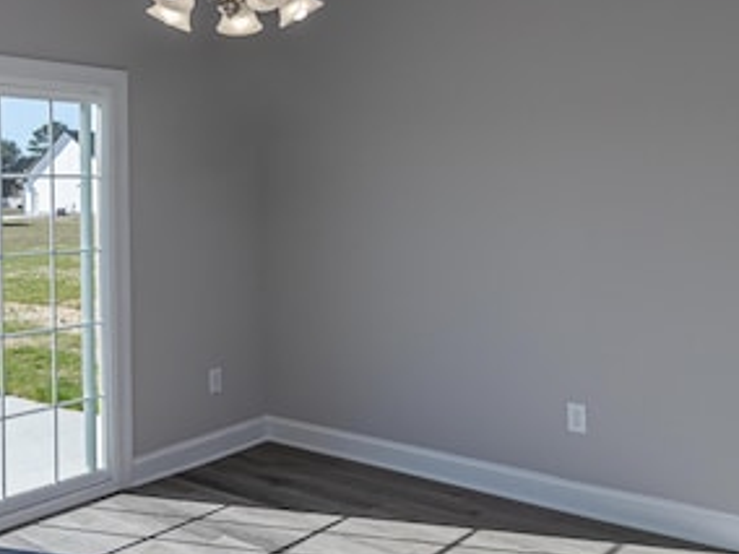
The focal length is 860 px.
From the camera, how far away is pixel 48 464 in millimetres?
4049

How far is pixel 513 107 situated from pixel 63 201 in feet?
7.42

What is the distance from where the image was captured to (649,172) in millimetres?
3959

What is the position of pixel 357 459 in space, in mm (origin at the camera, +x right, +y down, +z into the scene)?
(-83, 1033, 4906)

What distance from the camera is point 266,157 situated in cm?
517

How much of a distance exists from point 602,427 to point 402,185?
159 centimetres

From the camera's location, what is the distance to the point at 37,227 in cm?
396

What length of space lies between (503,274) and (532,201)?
39cm

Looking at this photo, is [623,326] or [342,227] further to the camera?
[342,227]

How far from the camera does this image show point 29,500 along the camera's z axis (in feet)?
12.8

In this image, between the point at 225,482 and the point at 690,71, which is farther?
the point at 225,482

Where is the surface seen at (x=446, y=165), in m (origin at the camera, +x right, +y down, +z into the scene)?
(0.38, -0.58, 4.51)

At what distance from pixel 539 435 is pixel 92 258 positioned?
2396mm

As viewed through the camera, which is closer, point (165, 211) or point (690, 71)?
point (690, 71)

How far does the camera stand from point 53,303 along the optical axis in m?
4.08

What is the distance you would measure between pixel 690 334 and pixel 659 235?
0.45 metres

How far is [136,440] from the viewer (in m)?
4.44

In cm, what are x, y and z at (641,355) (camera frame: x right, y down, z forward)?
(120, 35, 402)

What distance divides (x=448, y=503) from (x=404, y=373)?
0.76m

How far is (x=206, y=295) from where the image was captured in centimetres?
487

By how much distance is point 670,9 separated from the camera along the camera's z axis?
385 centimetres
